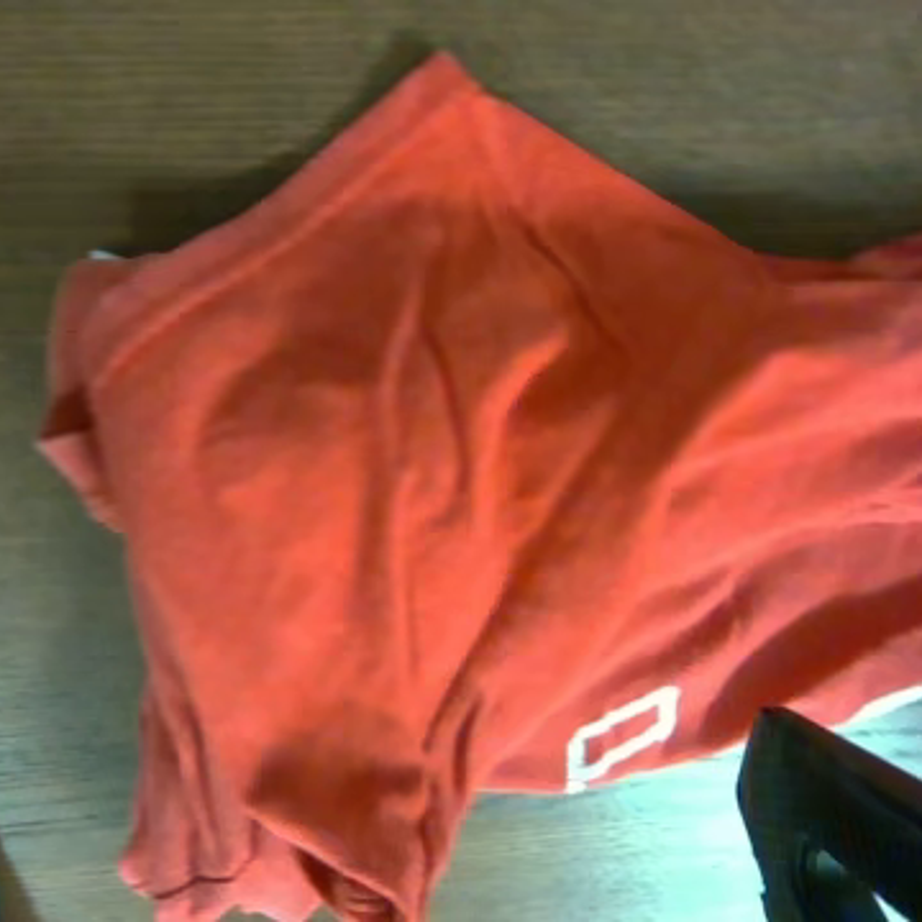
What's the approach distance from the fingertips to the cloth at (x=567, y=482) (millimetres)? 126 millimetres.
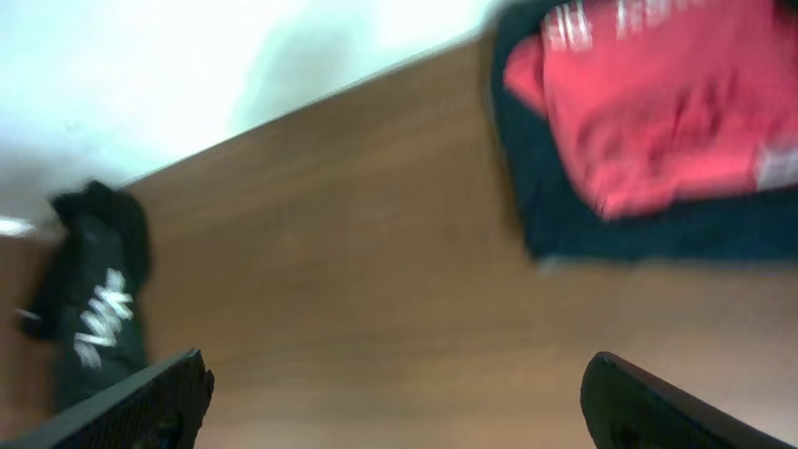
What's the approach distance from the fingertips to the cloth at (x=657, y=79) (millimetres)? 315 millimetres.
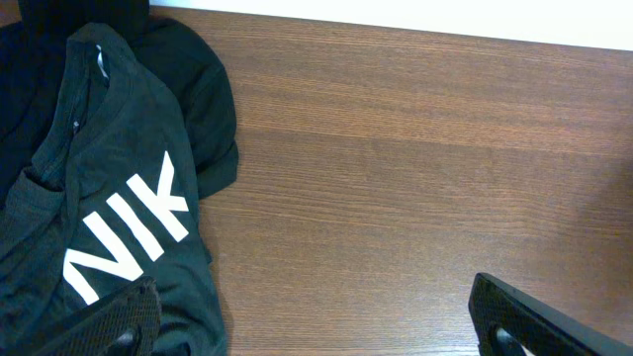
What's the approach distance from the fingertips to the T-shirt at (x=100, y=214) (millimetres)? 214 millimetres.
